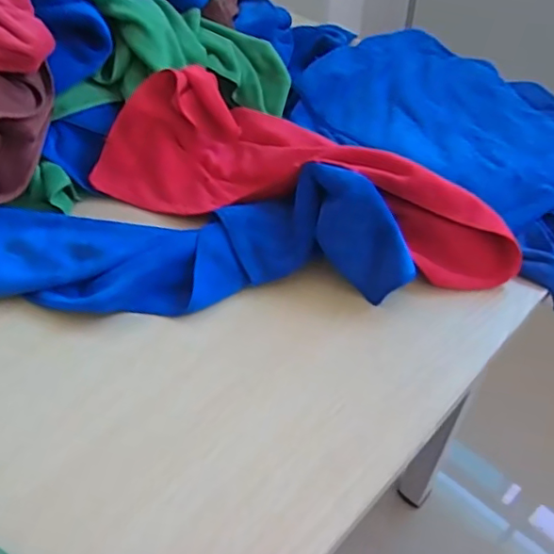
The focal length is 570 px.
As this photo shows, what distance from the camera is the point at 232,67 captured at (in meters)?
0.795

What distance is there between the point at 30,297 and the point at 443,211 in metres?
0.433

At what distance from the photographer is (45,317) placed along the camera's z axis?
59.1cm

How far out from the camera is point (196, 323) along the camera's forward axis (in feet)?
1.869

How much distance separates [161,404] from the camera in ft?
1.690

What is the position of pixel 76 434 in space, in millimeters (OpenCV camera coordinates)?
(-175, 138, 498)

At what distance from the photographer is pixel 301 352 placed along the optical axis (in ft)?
1.788

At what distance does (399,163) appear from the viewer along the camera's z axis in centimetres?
58.4

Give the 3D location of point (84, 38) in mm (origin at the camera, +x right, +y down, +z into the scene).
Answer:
(-233, -289, 689)

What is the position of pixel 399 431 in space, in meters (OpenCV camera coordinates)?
(0.105, 0.132, 0.487)

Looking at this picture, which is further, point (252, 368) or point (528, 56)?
point (528, 56)

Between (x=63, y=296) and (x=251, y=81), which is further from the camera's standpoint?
(x=251, y=81)

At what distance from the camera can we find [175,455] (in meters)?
0.476

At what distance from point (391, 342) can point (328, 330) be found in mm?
62

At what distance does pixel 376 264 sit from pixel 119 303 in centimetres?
25.9

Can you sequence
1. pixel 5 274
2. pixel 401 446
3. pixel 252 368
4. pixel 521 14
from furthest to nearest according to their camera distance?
pixel 521 14 > pixel 5 274 > pixel 252 368 > pixel 401 446

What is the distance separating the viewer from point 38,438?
1.636ft

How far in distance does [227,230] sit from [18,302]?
0.233 m

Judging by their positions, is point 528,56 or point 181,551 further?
point 528,56

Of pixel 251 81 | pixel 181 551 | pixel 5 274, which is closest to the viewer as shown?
pixel 181 551

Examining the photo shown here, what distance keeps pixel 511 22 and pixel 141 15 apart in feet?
7.164

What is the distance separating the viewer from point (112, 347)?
0.563 m

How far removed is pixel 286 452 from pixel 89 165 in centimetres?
44.8
